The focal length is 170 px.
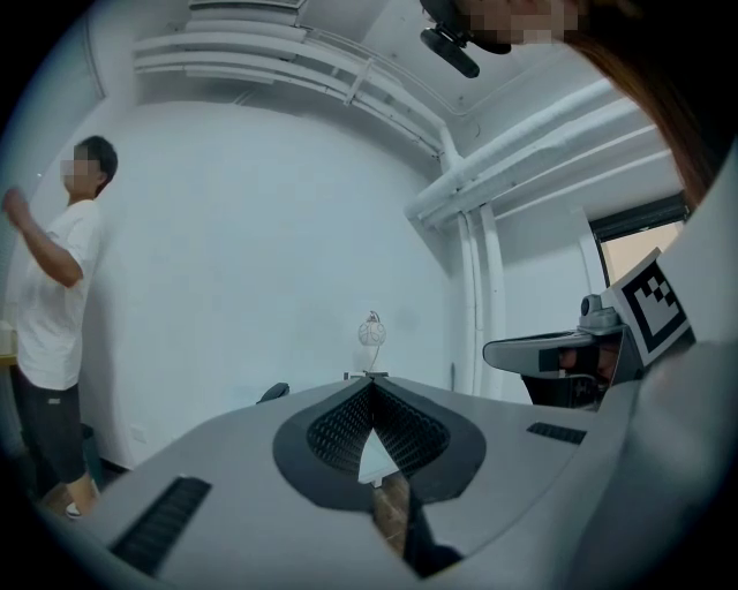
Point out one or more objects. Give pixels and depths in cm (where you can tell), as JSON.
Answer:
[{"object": "bystander", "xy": [52, 301]}, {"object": "globe lamp", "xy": [369, 332], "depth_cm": 74.8}, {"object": "white wall", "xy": [231, 254], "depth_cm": 69.6}]

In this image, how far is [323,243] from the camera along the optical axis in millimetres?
943

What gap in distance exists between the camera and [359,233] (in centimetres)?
107.4

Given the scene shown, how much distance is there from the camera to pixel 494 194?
916mm

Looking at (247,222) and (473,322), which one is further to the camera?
(473,322)

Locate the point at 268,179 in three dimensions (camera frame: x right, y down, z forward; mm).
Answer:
(-597, -673, 820)

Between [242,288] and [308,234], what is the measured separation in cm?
44.5

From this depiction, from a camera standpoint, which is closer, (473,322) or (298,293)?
(298,293)

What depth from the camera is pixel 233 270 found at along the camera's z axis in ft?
2.284

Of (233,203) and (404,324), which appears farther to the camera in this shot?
(404,324)

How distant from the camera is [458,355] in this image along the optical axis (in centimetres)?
132.2

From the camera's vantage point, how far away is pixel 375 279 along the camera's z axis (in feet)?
3.546

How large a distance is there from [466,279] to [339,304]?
2.803 ft

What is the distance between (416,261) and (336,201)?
72.2 cm

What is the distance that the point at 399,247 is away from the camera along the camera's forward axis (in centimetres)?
122.8

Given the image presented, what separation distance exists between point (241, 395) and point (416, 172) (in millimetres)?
2210

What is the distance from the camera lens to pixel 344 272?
3.228 feet

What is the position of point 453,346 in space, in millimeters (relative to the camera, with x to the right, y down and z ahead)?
(714, 448, 1375)
